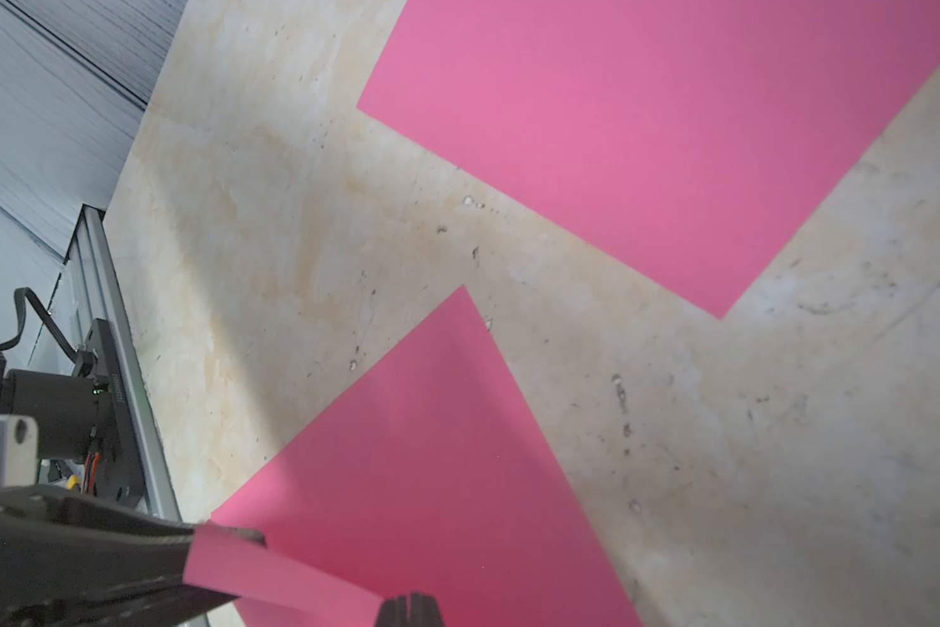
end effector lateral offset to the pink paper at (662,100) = 0.069 m to the right
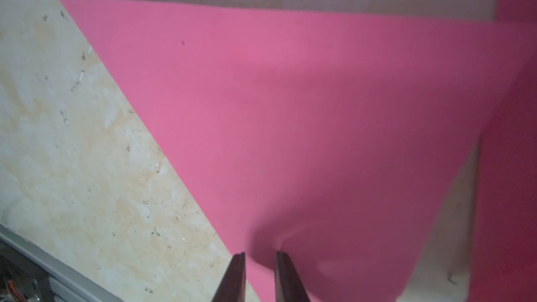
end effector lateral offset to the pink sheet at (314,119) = 0.020 m to the right
